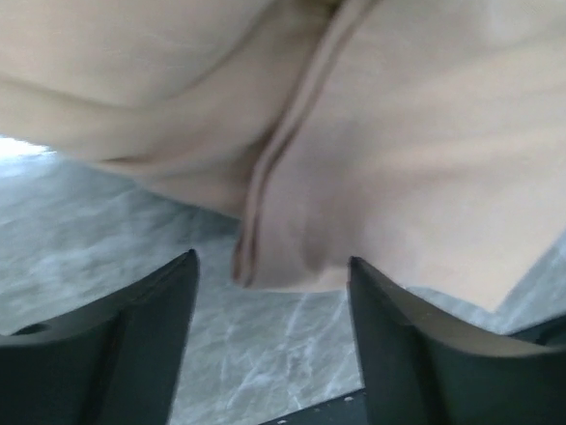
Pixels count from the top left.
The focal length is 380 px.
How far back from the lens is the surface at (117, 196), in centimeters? 14.8
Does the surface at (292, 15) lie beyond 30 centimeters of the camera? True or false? False.
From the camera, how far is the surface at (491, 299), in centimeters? 26.6
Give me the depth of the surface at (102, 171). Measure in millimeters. 142
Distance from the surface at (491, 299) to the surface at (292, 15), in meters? 0.240
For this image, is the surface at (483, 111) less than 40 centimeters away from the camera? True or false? True.
